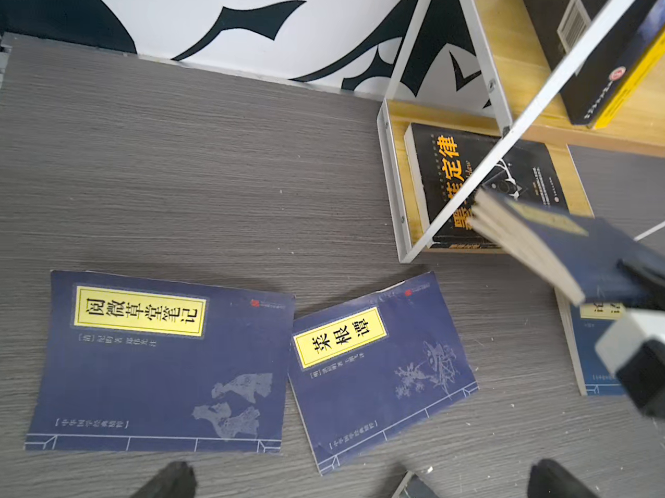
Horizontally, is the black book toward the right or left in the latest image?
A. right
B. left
A
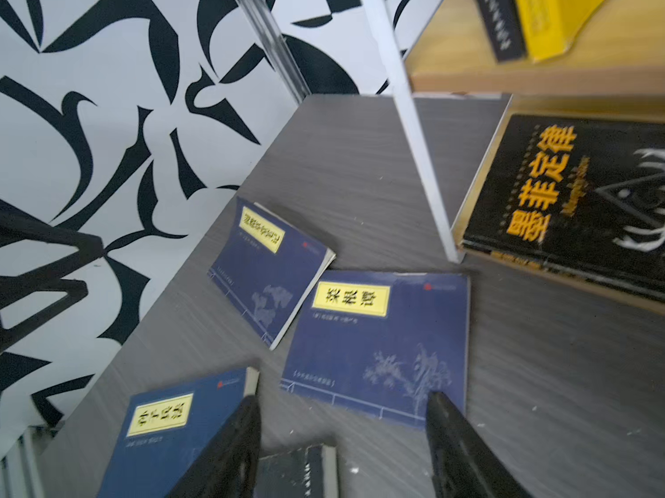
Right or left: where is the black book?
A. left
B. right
B
